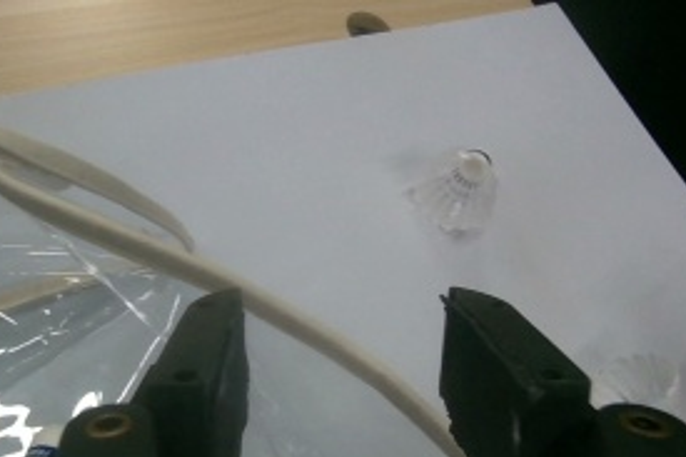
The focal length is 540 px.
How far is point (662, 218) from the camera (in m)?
0.524
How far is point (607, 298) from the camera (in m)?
0.460
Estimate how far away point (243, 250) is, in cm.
36.1
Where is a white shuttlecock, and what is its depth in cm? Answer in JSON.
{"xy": [455, 193], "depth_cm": 44.2}
